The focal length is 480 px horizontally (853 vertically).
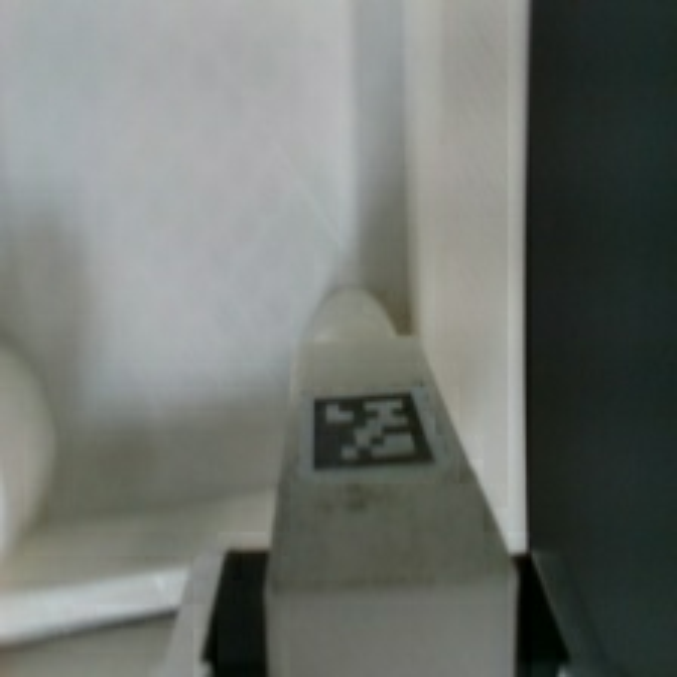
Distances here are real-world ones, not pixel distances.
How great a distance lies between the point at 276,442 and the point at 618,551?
4.53 inches

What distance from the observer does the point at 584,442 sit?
0.15 m

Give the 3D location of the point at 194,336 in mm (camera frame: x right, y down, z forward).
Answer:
(-47, 1, 151)

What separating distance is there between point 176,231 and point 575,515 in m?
0.14

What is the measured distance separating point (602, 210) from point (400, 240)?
0.202 ft

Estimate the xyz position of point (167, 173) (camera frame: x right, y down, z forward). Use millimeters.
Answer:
(-53, -27, 145)

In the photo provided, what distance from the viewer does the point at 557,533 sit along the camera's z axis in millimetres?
159

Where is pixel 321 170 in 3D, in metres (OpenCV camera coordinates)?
(-0.006, -0.028, 0.144)

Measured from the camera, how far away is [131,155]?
145 millimetres

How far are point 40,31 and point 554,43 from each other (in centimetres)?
15.0

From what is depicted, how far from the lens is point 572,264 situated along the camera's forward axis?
0.15 m

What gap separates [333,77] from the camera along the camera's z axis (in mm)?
140

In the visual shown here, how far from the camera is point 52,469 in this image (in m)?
0.16

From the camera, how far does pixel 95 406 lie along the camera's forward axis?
0.15m

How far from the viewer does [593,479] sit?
156mm

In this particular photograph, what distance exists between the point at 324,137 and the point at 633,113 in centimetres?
9.1

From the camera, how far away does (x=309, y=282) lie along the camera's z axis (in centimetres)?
14.8
